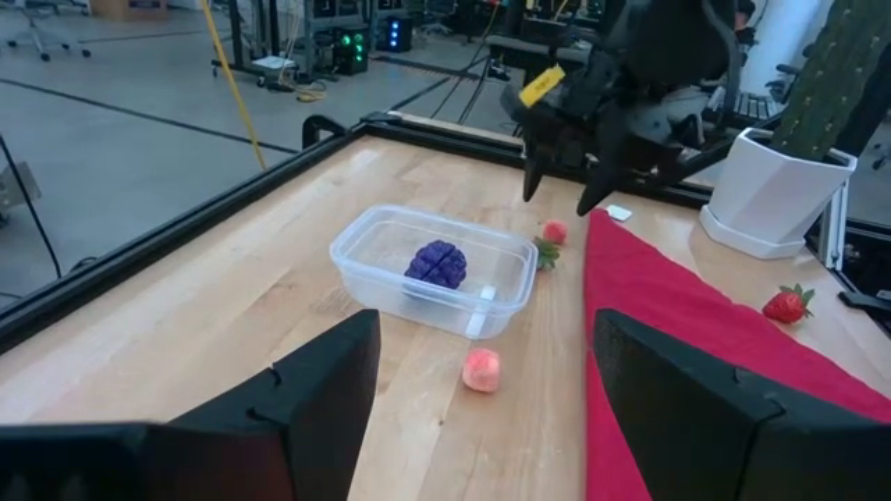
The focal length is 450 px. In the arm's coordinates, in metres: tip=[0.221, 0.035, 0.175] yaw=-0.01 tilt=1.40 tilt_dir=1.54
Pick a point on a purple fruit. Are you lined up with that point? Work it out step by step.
Purple fruit: at (439, 262)
Going straight down, the gripper lands: below the image
Error right in the image ≈ -0.001 m
Error up in the image ≈ 0.258 m
Image right, in the arm's axes = (cos(yaw), sin(yaw)) = (cos(-0.01), sin(-0.01)) = (1.000, -0.010)
Image up, in the arm's axes = (-sin(yaw), cos(yaw)) = (0.010, 1.000)
Move = error right × image right + error up × image up = -0.001 × (1.000, -0.010) + 0.258 × (0.010, 1.000) = (0.002, 0.258) m
New position = tip + move = (0.221, 0.035) + (0.002, 0.258) = (0.223, 0.293) m
Distance to move = √(0.002² + 0.258²) = 0.258 m
Lined up (within 0.02 m)? 0.258 ≥ 0.02, so no
